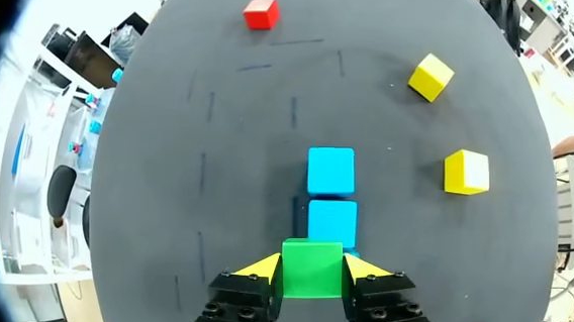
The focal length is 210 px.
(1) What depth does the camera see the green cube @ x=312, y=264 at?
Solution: 10 cm.
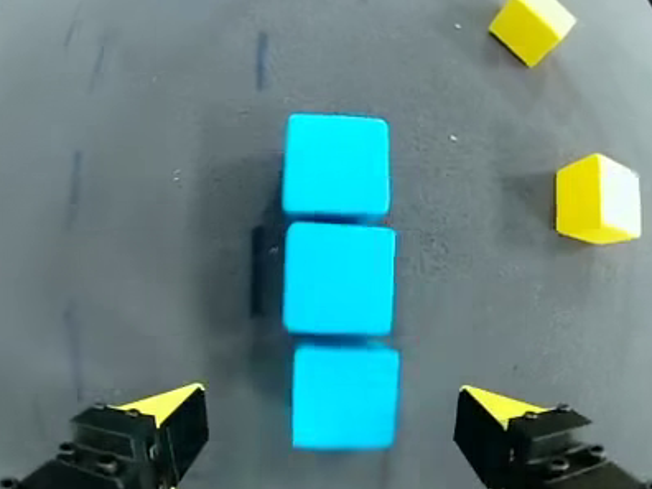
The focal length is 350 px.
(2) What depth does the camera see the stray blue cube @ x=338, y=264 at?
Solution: 10 cm.
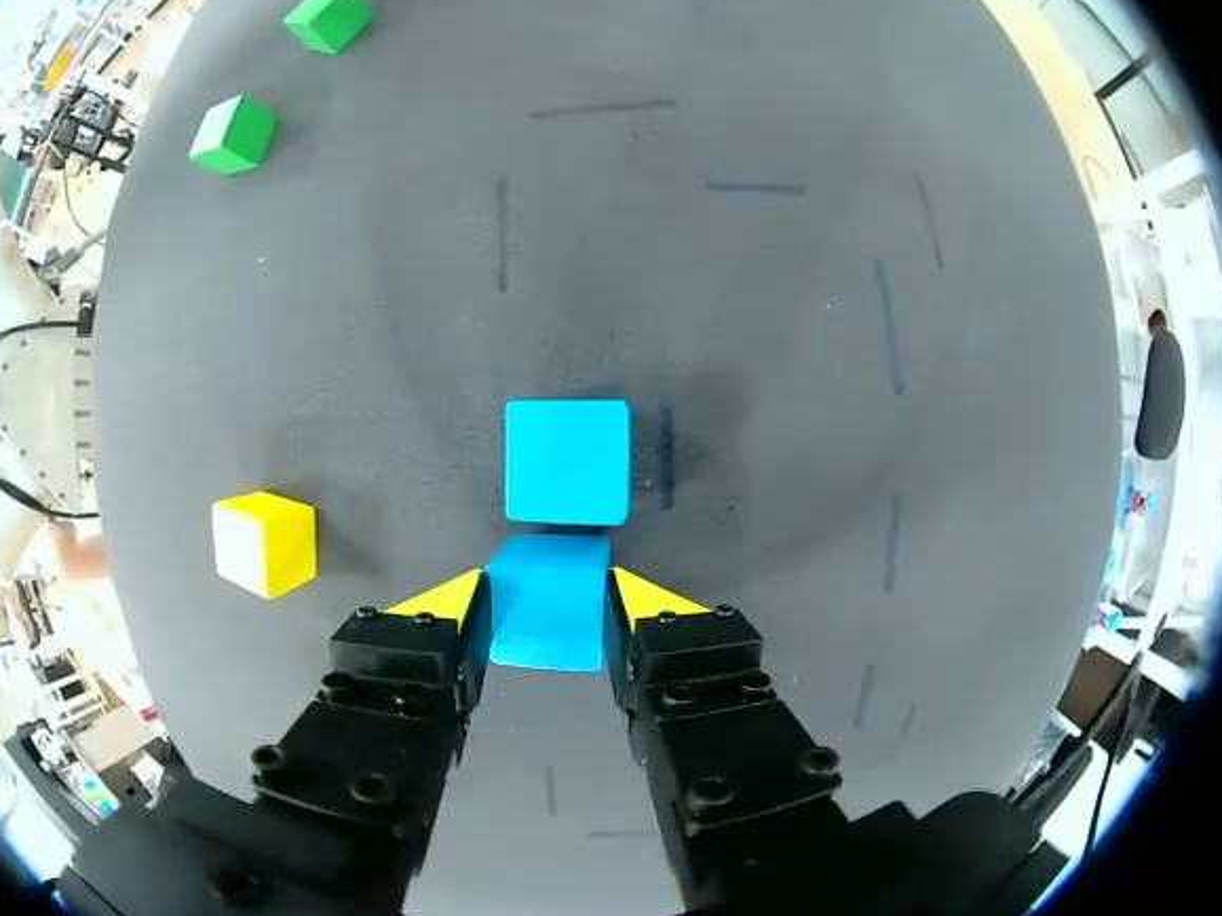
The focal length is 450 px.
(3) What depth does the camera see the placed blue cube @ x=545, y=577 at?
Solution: 10 cm.
